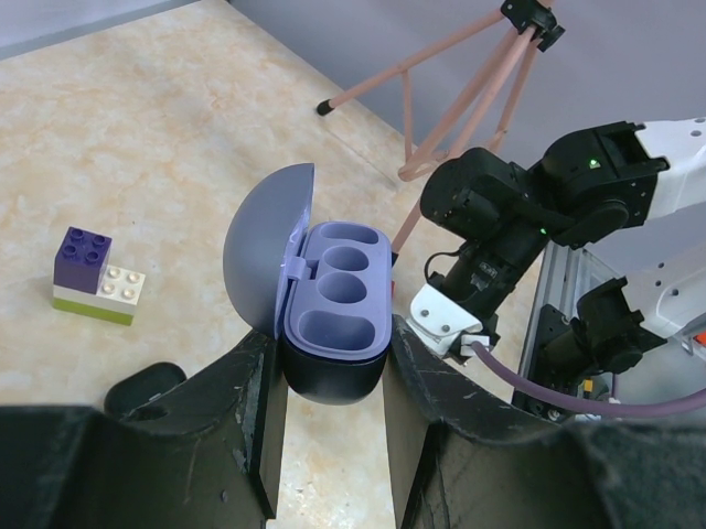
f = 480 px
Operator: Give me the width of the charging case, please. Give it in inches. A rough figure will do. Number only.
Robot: 2
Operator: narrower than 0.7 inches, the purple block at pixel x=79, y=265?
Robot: No
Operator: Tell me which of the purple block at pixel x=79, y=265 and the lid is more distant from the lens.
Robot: purple block
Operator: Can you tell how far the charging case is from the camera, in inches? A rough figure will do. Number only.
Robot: 5
